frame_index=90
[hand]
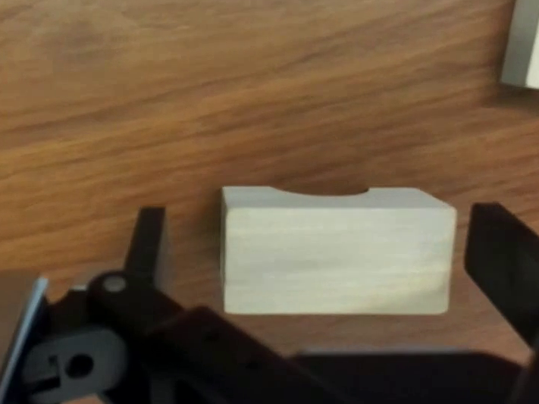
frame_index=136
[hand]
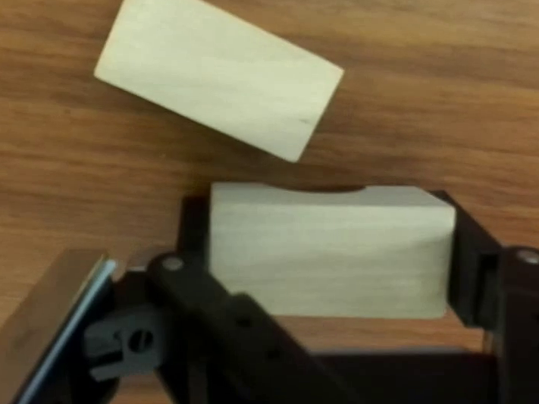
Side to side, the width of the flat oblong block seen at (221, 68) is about 3 cm.
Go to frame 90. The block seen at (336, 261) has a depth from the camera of 15 cm.
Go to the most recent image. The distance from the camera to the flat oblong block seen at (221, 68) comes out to 15 cm.
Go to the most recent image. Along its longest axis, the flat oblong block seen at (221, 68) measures 6 cm.
